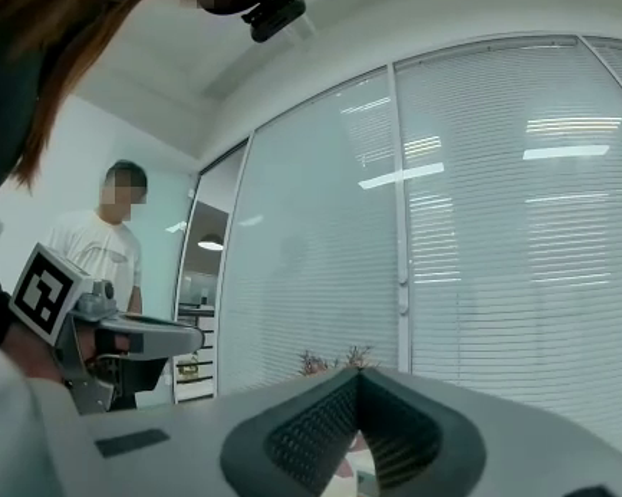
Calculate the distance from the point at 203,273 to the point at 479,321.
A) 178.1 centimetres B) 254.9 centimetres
B
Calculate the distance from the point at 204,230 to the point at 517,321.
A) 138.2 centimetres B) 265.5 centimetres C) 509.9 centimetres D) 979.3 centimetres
B
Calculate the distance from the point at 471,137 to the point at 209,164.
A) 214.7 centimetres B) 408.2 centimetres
A
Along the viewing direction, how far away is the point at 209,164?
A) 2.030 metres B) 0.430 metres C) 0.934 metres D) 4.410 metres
A
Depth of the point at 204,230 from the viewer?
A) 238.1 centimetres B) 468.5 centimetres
A
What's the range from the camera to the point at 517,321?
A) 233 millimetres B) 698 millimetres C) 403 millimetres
C
